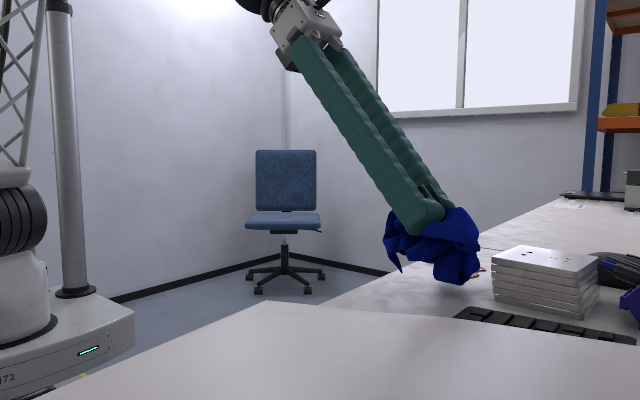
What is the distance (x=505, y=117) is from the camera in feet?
8.229

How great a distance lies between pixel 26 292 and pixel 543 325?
880 mm

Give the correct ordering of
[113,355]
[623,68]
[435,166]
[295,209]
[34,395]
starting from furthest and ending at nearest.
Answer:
[295,209], [435,166], [623,68], [34,395], [113,355]

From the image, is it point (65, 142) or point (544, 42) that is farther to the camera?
point (544, 42)

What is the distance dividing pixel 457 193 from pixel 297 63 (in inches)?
92.56

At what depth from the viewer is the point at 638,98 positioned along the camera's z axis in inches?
83.57

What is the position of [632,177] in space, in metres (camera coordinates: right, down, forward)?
(0.806, -0.058, 1.135)

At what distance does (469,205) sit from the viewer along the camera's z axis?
2684 mm

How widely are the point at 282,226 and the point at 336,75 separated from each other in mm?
2186

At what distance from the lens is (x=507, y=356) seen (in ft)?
0.995

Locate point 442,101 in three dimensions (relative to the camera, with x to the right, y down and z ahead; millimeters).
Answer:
(757, -609, 2717)

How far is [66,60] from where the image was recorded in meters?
1.007

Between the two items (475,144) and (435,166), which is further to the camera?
(435,166)

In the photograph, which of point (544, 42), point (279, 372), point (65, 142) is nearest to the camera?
point (279, 372)

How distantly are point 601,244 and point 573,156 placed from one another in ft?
5.900

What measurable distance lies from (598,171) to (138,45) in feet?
8.549

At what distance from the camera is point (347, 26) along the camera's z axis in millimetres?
3110

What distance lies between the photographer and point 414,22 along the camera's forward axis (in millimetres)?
2784

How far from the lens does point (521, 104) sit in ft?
8.000

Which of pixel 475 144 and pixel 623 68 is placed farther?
pixel 475 144

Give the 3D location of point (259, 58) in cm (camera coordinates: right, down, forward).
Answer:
(-45.2, -105.8, 329.0)

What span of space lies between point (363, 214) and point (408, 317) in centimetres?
278.9

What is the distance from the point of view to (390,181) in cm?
49.0
